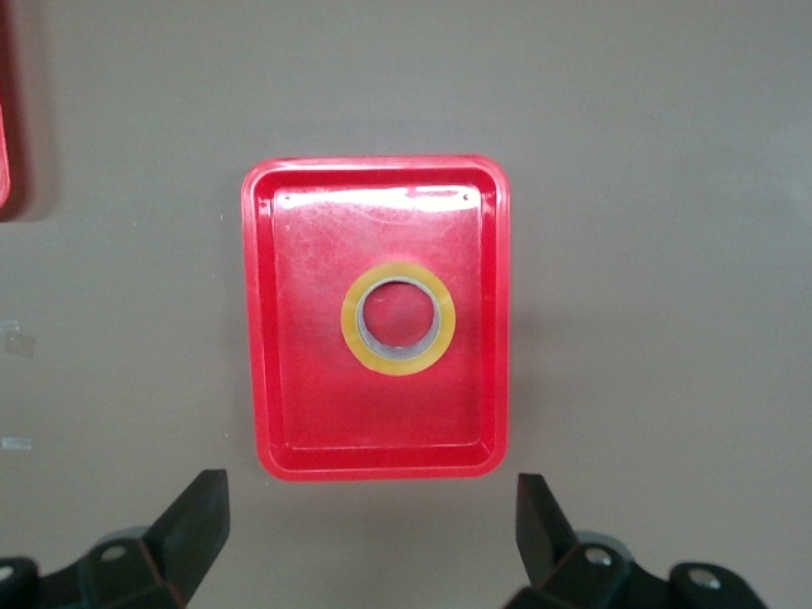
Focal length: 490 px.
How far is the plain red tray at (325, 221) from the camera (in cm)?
50.8
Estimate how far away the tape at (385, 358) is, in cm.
48.1
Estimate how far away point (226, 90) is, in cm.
49.6
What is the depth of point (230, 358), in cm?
53.2
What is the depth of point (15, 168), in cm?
50.3
